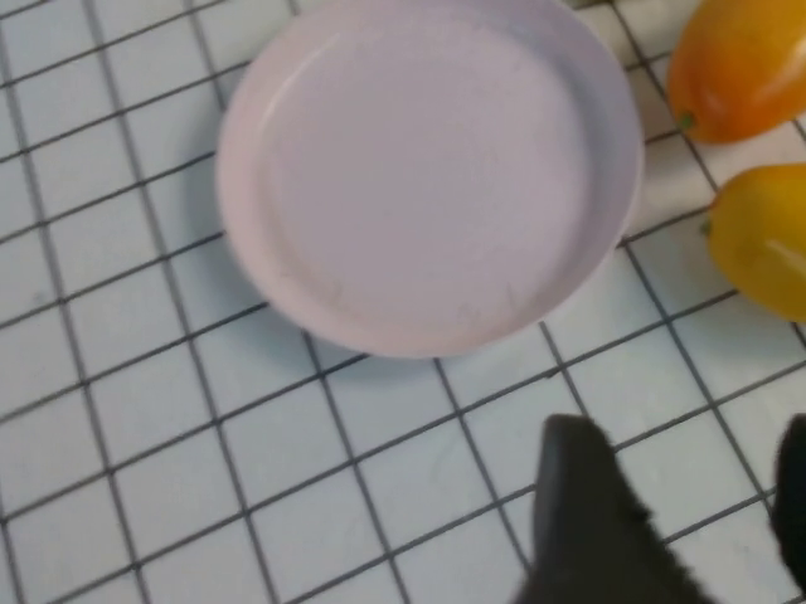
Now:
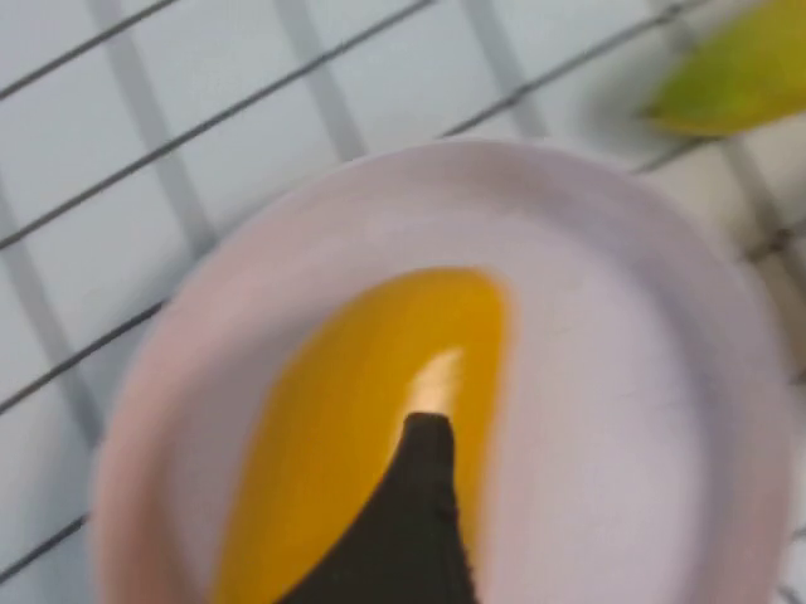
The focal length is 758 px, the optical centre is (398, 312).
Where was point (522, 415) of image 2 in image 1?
[468, 147]
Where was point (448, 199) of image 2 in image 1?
[441, 17]
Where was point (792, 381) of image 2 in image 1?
[643, 143]
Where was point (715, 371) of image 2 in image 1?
[594, 131]
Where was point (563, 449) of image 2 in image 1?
[491, 169]
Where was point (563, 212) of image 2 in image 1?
[511, 30]
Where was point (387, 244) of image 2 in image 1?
[399, 41]
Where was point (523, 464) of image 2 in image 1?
[464, 175]
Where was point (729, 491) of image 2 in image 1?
[592, 200]
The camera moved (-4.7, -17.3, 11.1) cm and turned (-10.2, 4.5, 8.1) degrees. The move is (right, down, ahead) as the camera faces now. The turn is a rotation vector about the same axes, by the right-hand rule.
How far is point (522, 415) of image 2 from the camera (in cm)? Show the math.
Match in image 1: (468, 147)
Lens distortion: small
Corrected for the turn = (468, 147) rotated by (10.2, -4.5, -8.1) degrees = (376, -5)
Shift in y = -5 − 415 = -420 px
Pixels from centre = -5 − 312 = -317 px
Depth = (focal length × move down − pixels from centre × move ahead) / shift = (758 × (-17.3) − (-317) × 11.1) / (-420) = (-13113.4 − (-3518.7)) / (-420) = -9594.7 / (-420) = 22.8 cm
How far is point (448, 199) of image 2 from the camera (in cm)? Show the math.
Match in image 1: (441, 17)
Lens distortion: small
Corrected for the turn = (441, 17) rotated by (10.2, -4.5, -8.1) degrees = (327, -151)
Shift in y = -151 − 199 = -350 px
Pixels from centre = -151 − 312 = -463 px
Depth = (focal length × move down − pixels from centre × move ahead) / shift = (758 × (-17.3) − (-463) × 11.1) / (-350) = (-13113.4 − (-5139.3)) / (-350) = -7974.1 / (-350) = 22.8 cm
